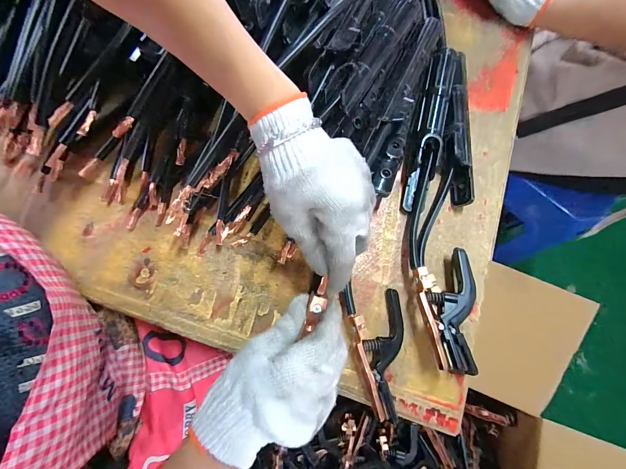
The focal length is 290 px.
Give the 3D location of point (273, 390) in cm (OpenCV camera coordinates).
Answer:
(-2.9, 11.2, 21.1)

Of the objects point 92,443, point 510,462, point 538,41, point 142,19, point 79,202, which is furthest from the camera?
point 538,41

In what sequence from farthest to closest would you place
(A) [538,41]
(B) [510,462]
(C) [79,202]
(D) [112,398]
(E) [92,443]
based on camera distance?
(A) [538,41], (B) [510,462], (C) [79,202], (D) [112,398], (E) [92,443]

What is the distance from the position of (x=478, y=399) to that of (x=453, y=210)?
315mm

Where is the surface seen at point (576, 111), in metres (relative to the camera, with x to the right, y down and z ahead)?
(0.371, -0.173, 0.414)

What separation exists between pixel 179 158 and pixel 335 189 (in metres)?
0.189

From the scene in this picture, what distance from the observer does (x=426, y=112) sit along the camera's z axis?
13.14 inches

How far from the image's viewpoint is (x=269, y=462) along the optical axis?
40.3cm

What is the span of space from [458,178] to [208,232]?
11.46 inches

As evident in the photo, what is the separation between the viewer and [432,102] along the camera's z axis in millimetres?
332

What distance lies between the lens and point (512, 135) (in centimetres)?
36.5

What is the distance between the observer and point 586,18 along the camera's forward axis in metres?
0.353

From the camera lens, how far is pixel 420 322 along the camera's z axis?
0.306 metres

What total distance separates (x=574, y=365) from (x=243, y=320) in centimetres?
126.9

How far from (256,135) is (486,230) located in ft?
0.915

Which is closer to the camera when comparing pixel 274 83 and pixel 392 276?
pixel 274 83

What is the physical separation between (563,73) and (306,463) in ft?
2.199

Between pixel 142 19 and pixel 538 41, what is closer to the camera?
pixel 142 19

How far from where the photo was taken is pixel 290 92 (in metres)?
0.215

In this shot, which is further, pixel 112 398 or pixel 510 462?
pixel 510 462

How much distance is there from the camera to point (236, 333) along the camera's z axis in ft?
0.993

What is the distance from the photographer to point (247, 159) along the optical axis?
0.344m

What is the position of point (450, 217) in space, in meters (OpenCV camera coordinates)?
(0.159, -0.020, 0.339)
